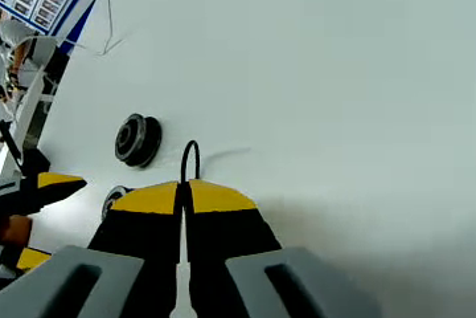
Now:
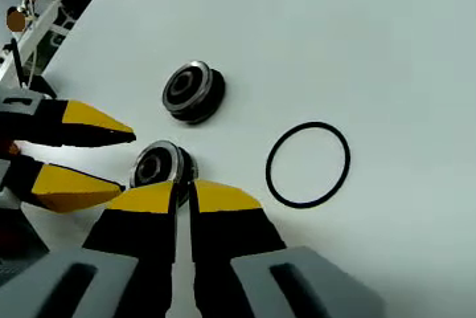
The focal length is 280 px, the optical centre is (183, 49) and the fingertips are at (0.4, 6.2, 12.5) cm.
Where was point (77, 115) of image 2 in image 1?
[50, 180]
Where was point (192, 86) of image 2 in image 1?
[131, 136]
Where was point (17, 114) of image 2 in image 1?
[8, 194]
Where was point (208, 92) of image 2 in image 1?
[144, 138]
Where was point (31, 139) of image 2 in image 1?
[20, 213]
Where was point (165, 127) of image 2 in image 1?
[123, 174]
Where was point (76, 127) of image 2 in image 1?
[51, 189]
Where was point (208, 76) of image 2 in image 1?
[142, 124]
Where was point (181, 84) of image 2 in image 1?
[124, 136]
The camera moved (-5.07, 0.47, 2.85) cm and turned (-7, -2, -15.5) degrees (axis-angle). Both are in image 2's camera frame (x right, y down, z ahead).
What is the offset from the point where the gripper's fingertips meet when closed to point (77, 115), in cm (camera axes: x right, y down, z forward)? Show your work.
Same point in image 1: (50, 180)
Lens distortion: too large to triangulate
Estimated depth ≈ 16.1 cm
Right of the camera ≈ -6.6 cm
Down from the camera ≈ 4.1 cm
From the fingertips = (right, down, depth) - fingertips = (-6.6, 4.1, 16.1) - (0.4, 6.2, 12.5) = (-7.0, -2.1, 3.6) cm
Is that point where the fingertips would close? no
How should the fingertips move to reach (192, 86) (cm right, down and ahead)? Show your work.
Same point in image 1: (131, 136)
Lens distortion: small
Corrected for the turn = (131, 136) rotated by (7, 2, 15.5) degrees = (126, 85)
Disparity in x = 126 - 192 = -66 px
Pixels from centre = 126 - 183 = -57 px
Depth = (focal length * move right - pixels from centre * move ahead) / disparity = (280 * (-5.07) - (-57) * 2.85) / (-66) = (-1419.6 - (-162.45)) / (-66) = -1257.15 / (-66) = 19.0 cm
Right of the camera = (x - centre x) * depth / focal length = (192 - 183) * 19.0 / 280 = 0.6 cm
Down from the camera = (y - centre y) * depth / focal length = (86 - 49) * 19.0 / 280 = 2.5 cm
From the fingertips = (right, down, depth) - fingertips = (0.6, 2.5, 19.0) - (0.4, 6.2, 12.5) = (0.2, -3.7, 6.5) cm
Is that point where the fingertips would close? no
